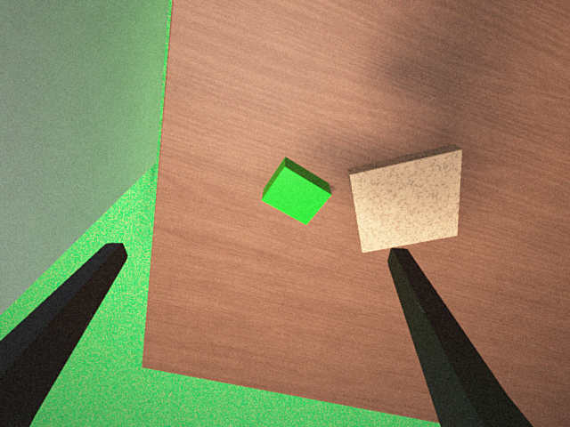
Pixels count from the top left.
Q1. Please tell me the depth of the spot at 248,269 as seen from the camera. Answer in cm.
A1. 47.1 cm

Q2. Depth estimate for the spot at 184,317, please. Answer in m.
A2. 0.540 m

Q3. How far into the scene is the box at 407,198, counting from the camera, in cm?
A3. 37.0 cm

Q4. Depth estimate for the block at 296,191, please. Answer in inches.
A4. 14.0 in

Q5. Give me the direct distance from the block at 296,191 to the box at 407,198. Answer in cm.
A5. 14.3 cm

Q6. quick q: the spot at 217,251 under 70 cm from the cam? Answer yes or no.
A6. yes

